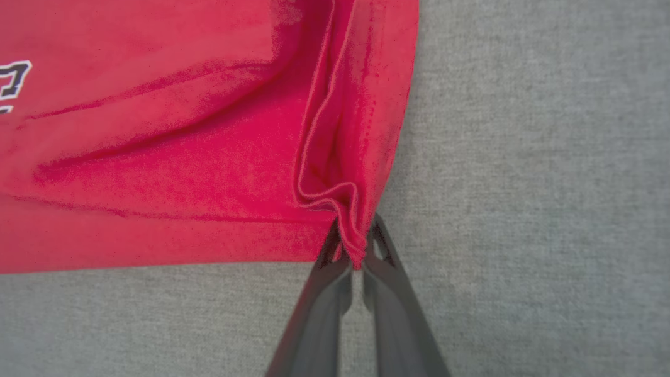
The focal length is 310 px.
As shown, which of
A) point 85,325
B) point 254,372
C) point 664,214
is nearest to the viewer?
point 664,214

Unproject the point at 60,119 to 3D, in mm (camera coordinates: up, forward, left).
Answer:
(33, 152, 134)

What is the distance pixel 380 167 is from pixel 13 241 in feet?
0.649

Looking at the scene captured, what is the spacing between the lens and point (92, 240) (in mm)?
150

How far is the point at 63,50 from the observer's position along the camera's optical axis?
0.528ft

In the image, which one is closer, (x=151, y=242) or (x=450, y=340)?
(x=450, y=340)

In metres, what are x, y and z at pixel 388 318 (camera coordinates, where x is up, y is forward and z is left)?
(-0.028, 0.066, -0.012)

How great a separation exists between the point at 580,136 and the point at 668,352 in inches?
2.87

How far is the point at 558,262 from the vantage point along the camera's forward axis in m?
0.098

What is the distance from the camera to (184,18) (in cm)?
13.9

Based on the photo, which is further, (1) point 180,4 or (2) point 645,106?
(1) point 180,4

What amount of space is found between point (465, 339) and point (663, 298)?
2.45 inches

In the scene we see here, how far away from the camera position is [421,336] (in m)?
0.060

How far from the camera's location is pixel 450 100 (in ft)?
0.364

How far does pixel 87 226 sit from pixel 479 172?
176 mm

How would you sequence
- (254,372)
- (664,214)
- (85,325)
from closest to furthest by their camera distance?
(664,214)
(254,372)
(85,325)

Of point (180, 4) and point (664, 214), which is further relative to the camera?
point (180, 4)

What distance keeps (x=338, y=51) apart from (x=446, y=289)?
0.095m

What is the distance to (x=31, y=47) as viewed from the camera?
0.557 feet

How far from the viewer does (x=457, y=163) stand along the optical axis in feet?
0.357

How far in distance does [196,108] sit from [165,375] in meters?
0.122

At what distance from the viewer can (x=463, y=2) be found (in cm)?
11.3

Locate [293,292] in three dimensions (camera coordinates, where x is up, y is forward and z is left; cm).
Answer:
(-4.1, 12.3, 1.6)
